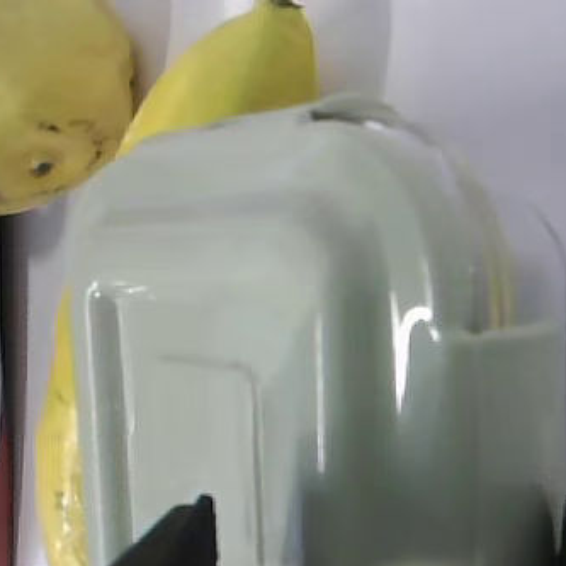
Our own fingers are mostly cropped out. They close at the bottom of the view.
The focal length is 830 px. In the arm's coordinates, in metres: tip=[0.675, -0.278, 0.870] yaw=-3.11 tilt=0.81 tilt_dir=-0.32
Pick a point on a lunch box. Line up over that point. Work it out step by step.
Lunch box: pixel (335, 339)
Going straight down, the gripper lands at: (383, 552)
Gap right in the picture ≈ 0.005 m (measured parallel to the ground, though from here the point appears left of the landing spot)
Gap up in the picture ≈ 0.033 m
Picture right, in the arm's axes = (cos(yaw), sin(yaw)) = (cos(-3.11), sin(-3.11)) = (-1.000, -0.032)
Picture up, in the arm's axes = (-sin(yaw), cos(yaw)) = (0.032, -1.000)
Move = gap right * picture right + gap up * picture up = 0.005 * (-1.000, -0.032) + 0.033 * (0.032, -1.000) = (-0.004, -0.033) m
Goal = tip + move = (0.675, -0.278) + (-0.004, -0.033) = (0.671, -0.311) m
Length of the move = sqrt((-0.004)^2 + (-0.033)^2) = 0.033 m
Lined up already (within 0.02 m)? 0.033 >= 0.02, so no
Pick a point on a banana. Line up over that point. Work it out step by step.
Banana: pixel (233, 70)
Going straight down, the gripper lands at: (383, 552)
Gap right in the picture ≈ -0.070 m
Gap up in the picture ≈ 0.079 m
Picture right, in the arm's axes = (cos(yaw), sin(yaw)) = (cos(-3.11), sin(-3.11)) = (-1.000, -0.032)
Picture up, in the arm's axes = (-sin(yaw), cos(yaw)) = (0.032, -1.000)
Move = gap right * picture right + gap up * picture up = -0.070 * (-1.000, -0.032) + 0.079 * (0.032, -1.000) = (0.073, -0.077) m
Goal = tip + move = (0.675, -0.278) + (0.073, -0.077) = (0.748, -0.355) m
Length of the move = sqrt(0.073^2 + (-0.077)^2) = 0.106 m
Lined up already (within 0.02 m)? 0.106 >= 0.02, so no
